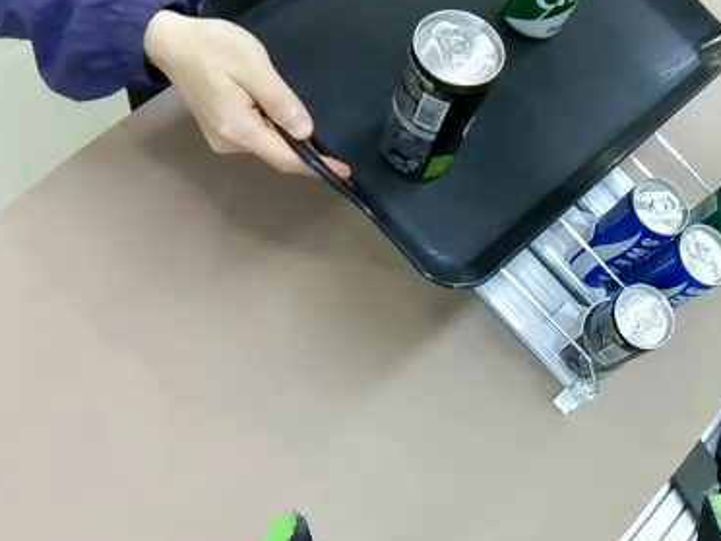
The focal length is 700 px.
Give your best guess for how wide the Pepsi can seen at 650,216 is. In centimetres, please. 5.0 cm
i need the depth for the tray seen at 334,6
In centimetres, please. 51.0 cm
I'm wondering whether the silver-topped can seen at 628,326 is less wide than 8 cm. yes
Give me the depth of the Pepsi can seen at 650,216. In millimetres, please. 532 mm
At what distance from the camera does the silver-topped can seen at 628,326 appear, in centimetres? 52.1 cm
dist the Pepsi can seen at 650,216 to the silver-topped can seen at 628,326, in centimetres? 9.0 cm
